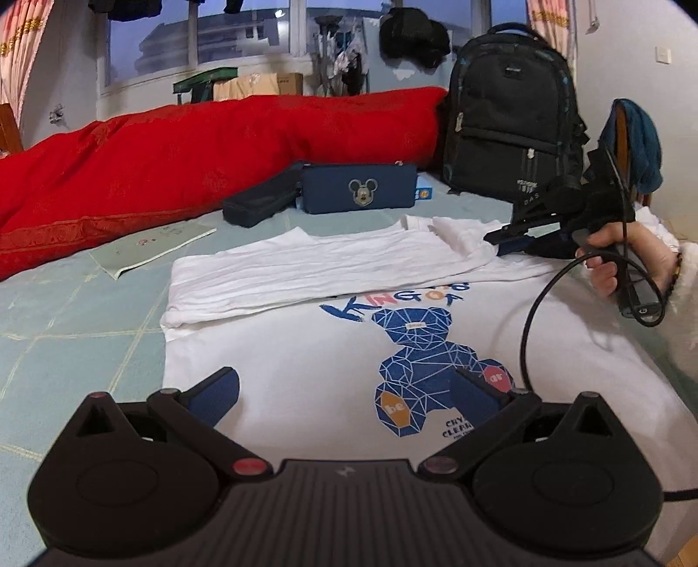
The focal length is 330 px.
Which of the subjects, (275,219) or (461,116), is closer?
(275,219)

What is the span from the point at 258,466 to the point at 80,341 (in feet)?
1.011

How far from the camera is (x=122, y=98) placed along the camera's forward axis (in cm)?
164.7

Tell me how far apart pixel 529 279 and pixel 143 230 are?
2.003 feet

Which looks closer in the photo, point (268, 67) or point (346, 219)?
point (346, 219)

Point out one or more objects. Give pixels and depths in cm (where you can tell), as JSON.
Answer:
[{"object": "trailing cable", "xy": [536, 305]}, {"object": "pale green bed sheet", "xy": [65, 349]}, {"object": "white T-shirt", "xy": [305, 374], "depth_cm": 22.1}, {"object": "navy pouch", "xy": [359, 188], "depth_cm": 52.3}]

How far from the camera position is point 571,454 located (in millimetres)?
55

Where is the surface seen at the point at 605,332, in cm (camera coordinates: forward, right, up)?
(24.1, 25.3, -3.7)

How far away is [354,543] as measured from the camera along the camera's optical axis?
0.041 m

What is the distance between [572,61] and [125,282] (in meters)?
2.296

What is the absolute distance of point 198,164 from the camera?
1.786 ft

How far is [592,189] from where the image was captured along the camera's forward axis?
237 millimetres

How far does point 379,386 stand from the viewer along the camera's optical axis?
0.698 ft

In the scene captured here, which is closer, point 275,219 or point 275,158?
point 275,219

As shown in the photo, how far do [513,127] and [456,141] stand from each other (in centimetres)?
13.4

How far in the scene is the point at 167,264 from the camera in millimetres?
391

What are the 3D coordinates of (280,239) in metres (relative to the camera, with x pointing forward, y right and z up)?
(0.415, -0.085, 0.072)

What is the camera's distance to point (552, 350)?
0.231 meters
